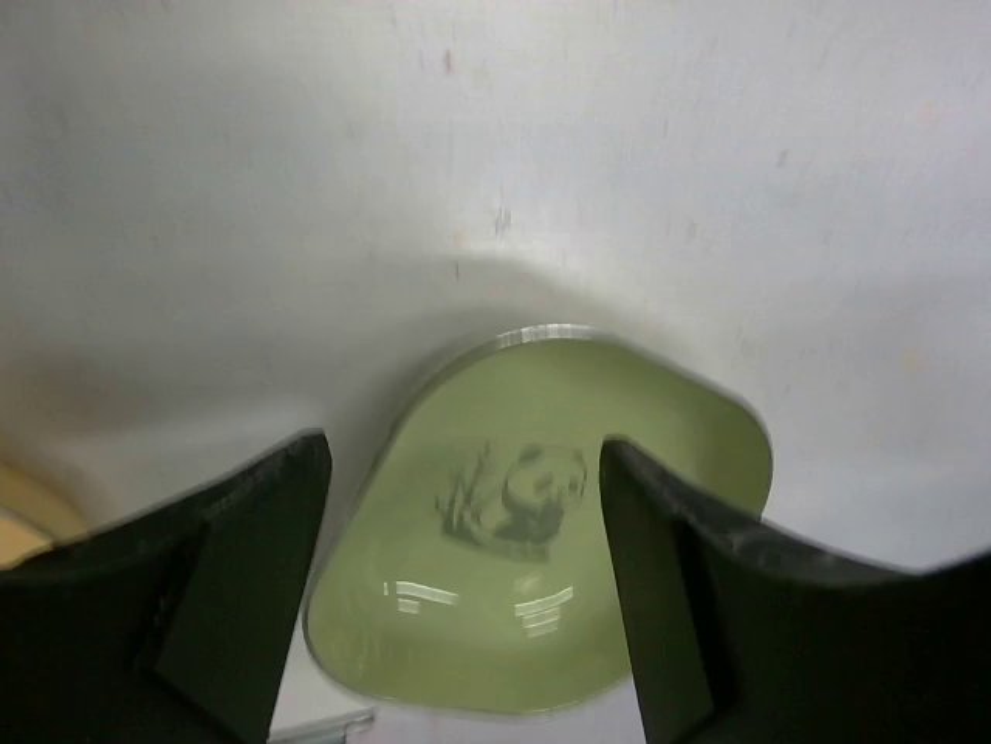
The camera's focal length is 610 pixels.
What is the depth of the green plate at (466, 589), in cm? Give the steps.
Physical span ≈ 14.2 cm
Opposite edges: (443, 707), (644, 355)
Span in pixels = sqrt((644 - 443)^2 + (707 - 355)^2) = 405 px
Depth = focal length * physical span / span in pixels = 610 * 14.2 / 405 = 21.4 cm
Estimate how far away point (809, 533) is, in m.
0.299
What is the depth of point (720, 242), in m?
0.208
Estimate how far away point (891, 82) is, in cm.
20.1
